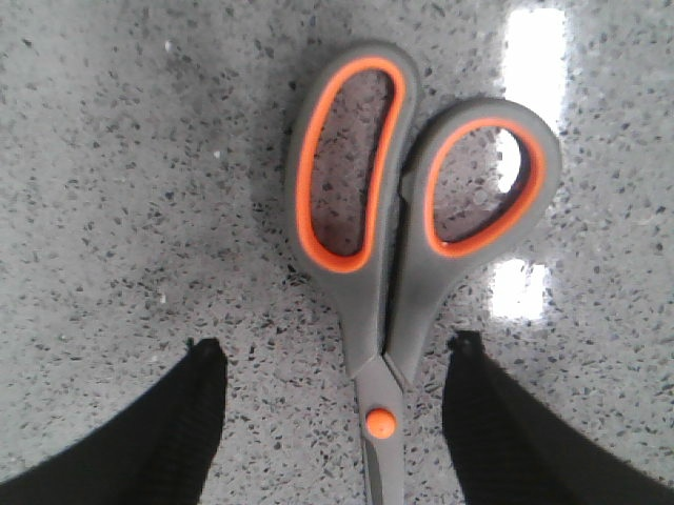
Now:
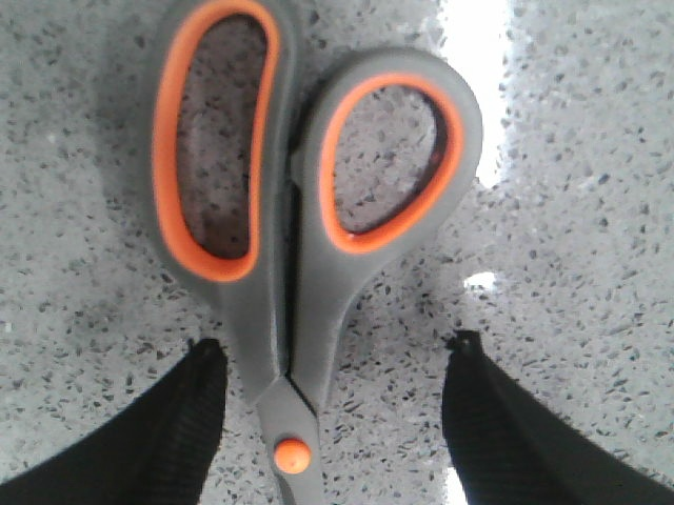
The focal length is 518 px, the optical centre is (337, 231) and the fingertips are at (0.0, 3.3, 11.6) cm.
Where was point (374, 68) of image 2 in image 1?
[474, 112]
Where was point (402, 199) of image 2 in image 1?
[488, 216]
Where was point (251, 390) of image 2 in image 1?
[351, 365]
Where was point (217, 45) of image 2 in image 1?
[351, 90]
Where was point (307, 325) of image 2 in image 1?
[402, 315]
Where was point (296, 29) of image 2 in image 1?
[417, 81]
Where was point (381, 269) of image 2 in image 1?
[466, 274]
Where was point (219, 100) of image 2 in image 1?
[348, 132]
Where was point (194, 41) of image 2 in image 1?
[337, 87]
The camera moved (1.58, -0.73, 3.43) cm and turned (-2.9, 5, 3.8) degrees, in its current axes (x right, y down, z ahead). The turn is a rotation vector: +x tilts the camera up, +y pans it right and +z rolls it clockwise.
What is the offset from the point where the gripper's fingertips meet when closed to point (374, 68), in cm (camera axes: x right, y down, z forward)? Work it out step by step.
Same point in image 1: (474, 112)
Lens distortion: small
With the camera's turn undone = (474, 112) rotated by (2.9, -5, -3.8) degrees = (419, 79)
Shift in x = 419 − 374 = 45 px
Pixels from centre = 419 − 337 = 82 px
Depth = (focal length × move right − pixels from centre × move ahead) ÷ shift = (518 × 1.58 − 82 × 3.43) ÷ 45 = (818.44 − 281.26) ÷ 45 = 537.18 ÷ 45 = 11.9 cm
Right of the camera = (x − centre x) × depth ÷ focal length = (374 − 337) × 11.9 ÷ 518 = 0.8 cm
Down from the camera = (y − centre y) × depth ÷ focal length = (68 − 231) × 11.9 ÷ 518 = -3.7 cm
From the fingertips = (right, down, depth) − fingertips = (0.8, -3.7, 11.9) − (0.0, 3.3, 11.6) = (0.8, -7.0, 0.3) cm
Between the fingers? no
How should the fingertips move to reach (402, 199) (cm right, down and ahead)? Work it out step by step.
Same point in image 1: (488, 216)
Lens distortion: small
With the camera's turn undone = (488, 216) rotated by (2.9, -5, -3.8) degrees = (438, 182)
Shift in x = 438 − 402 = 36 px
Pixels from centre = 438 − 337 = 101 px
Depth = (focal length × move right − pixels from centre × move ahead) ÷ shift = (518 × 1.58 − 101 × 3.43) ÷ 36 = (818.44 − 346.43) ÷ 36 = 472.01 ÷ 36 = 13.1 cm
Right of the camera = (x − centre x) × depth ÷ focal length = (402 − 337) × 13.1 ÷ 518 = 1.6 cm
Down from the camera = (y − centre y) × depth ÷ focal length = (199 − 231) × 13.1 ÷ 518 = -0.8 cm
From the fingertips = (right, down, depth) − fingertips = (1.6, -0.8, 13.1) − (0.0, 3.3, 11.6) = (1.6, -4.1, 1.5) cm
Between the fingers? no
